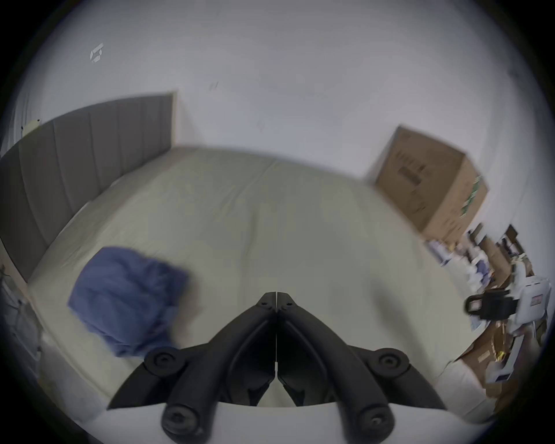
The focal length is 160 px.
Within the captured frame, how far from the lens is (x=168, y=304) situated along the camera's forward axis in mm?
210

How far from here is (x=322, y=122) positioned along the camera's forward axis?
34.76 inches

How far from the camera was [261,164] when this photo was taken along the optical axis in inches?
34.20

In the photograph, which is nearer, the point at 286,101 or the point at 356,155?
the point at 286,101

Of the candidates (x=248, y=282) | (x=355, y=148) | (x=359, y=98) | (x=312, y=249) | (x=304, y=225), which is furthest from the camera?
(x=355, y=148)

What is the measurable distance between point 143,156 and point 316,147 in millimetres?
1035

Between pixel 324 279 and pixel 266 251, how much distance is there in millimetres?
152

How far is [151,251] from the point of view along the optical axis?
30.1 centimetres

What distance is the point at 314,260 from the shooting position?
0.391 metres

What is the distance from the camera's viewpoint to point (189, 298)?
0.825 feet

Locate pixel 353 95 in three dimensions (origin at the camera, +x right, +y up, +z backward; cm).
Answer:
(47.7, 79.9, -75.1)

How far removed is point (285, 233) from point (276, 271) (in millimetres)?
132

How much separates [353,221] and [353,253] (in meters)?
0.186

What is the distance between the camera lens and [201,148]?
0.956 meters

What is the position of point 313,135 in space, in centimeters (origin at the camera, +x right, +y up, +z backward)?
(22.8, 55.6, -93.3)

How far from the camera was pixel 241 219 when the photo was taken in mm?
457

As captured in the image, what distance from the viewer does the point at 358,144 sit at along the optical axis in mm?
959

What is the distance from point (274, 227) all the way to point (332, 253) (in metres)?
0.175

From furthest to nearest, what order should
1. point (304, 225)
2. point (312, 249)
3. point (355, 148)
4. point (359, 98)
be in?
point (355, 148) → point (359, 98) → point (304, 225) → point (312, 249)

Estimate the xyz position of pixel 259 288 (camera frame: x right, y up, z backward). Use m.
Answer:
(-0.035, -0.129, -0.304)

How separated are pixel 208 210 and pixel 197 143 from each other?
76.3cm

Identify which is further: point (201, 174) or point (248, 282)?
point (201, 174)

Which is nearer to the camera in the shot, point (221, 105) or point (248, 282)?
point (248, 282)
